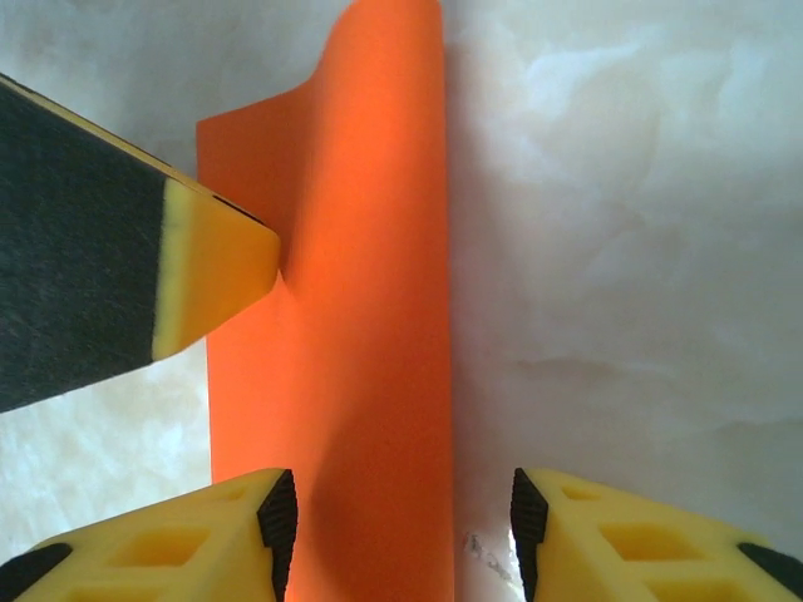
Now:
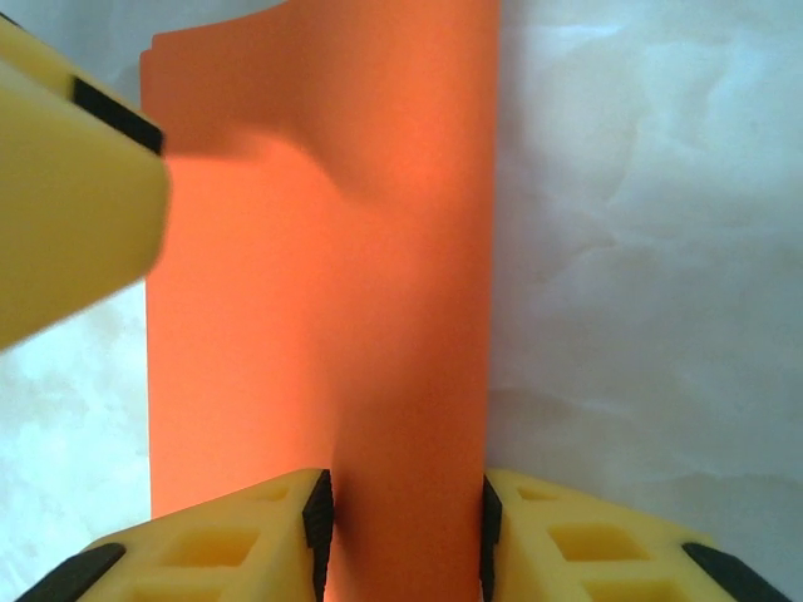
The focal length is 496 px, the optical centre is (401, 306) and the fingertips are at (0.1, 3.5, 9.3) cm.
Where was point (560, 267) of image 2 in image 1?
[597, 249]
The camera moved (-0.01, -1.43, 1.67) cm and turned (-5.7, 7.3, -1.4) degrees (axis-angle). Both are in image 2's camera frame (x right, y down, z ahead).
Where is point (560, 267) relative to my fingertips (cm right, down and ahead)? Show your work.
In image 1: (597, 249)
Lens distortion: small
With the camera's turn undone = (597, 249) rotated by (5.7, -7.3, 1.4) degrees = (531, 206)
Parallax in y = 206 - 267 = -61 px
Pixels from centre = 206 - 306 = -100 px
Depth = (focal length * move down - pixels from centre * move ahead) / parallax = (496 * (-1.43) - (-100) * 1.67) / (-61) = (-709.28 - (-167)) / (-61) = -542.28 / (-61) = 8.9 cm
Right of the camera = (x - centre x) * depth / focal length = (560 - 401) * 8.9 / 496 = 2.9 cm
Down from the camera = (y - centre y) * depth / focal length = (267 - 306) * 8.9 / 496 = -0.7 cm
Offset = (right, down, depth) - fingertips = (2.9, -0.7, 8.9) - (0.1, 3.5, 9.3) = (2.8, -4.2, -0.4) cm
If I closed now, would that point be between the fingertips? no
